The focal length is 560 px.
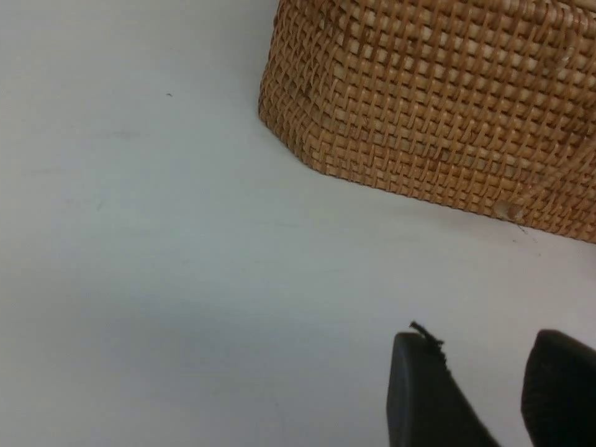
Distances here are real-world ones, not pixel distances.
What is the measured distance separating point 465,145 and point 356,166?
0.186 ft

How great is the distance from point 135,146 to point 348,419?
0.580ft

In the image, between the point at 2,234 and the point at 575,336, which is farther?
the point at 575,336

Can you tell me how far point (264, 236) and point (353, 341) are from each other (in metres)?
0.067

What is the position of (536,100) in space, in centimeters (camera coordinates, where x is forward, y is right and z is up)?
(27.3, 11.1, 5.8)

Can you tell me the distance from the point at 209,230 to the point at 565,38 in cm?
17.9

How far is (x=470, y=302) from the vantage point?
0.276 meters

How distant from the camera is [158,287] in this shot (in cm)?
23.6

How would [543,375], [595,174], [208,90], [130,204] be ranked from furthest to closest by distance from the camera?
[208,90], [595,174], [130,204], [543,375]

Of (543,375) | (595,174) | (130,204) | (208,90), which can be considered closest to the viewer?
(543,375)

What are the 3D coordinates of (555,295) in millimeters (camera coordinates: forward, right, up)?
(294, 130, -37)

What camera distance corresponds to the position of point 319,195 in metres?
0.304

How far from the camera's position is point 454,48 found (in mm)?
261

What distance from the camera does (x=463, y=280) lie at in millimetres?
285

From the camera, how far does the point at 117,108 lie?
0.314 m

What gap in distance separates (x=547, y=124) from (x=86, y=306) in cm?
22.8

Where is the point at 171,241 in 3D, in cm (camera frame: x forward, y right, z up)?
(25.5, -5.9, -0.8)

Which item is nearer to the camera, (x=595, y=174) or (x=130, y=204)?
(x=130, y=204)

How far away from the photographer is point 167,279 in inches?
9.44

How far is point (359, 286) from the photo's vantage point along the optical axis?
0.265 m

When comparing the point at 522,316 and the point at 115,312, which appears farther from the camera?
the point at 522,316

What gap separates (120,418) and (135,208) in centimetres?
10.5

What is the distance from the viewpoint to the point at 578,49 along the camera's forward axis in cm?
25.5
